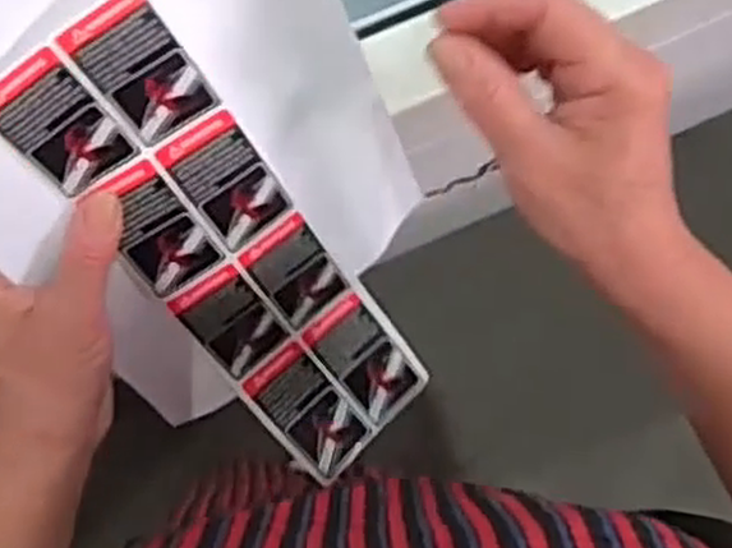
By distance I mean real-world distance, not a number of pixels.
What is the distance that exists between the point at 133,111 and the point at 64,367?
0.104m

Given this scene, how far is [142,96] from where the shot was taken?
0.366 metres

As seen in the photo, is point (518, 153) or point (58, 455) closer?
point (518, 153)

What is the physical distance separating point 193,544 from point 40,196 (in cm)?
14.2

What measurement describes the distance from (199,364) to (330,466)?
0.272 ft

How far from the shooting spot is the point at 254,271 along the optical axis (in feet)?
1.455

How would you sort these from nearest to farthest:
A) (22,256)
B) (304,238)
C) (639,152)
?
(639,152), (22,256), (304,238)

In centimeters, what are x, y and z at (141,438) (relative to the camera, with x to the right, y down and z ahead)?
(-27.9, 20.5, 122.6)

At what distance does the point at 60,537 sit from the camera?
402 millimetres

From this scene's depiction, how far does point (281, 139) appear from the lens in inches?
16.78

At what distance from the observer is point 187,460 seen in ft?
4.028

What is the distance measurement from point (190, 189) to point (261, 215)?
3.6 cm

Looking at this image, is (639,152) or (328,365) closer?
(639,152)

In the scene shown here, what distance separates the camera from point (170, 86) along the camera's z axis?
1.199 feet

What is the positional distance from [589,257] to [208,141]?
0.152 meters

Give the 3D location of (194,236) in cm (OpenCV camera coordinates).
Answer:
(-7.2, -1.6, 41.4)

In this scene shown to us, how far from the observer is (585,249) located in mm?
350

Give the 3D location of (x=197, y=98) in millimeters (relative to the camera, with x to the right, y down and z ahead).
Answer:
(-64, -67, 373)

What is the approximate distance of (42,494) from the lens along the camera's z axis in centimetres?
39.1

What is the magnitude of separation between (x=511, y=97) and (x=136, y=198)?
0.154 meters

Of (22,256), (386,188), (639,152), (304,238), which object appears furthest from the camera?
(386,188)

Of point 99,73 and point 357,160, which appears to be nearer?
point 99,73

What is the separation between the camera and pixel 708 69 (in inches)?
39.83
